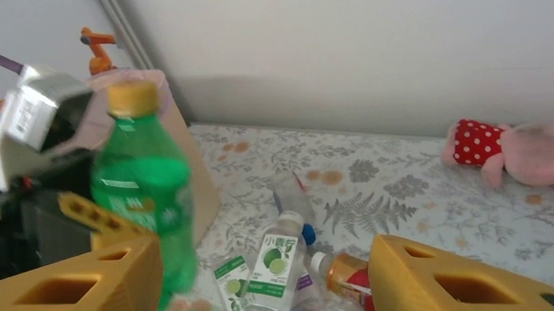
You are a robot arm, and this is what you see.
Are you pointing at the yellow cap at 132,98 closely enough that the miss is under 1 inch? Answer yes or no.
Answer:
no
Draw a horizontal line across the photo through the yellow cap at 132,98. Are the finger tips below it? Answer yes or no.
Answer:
yes
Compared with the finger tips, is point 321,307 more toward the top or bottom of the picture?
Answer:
bottom
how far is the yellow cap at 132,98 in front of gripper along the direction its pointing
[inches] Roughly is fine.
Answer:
approx. 5 inches
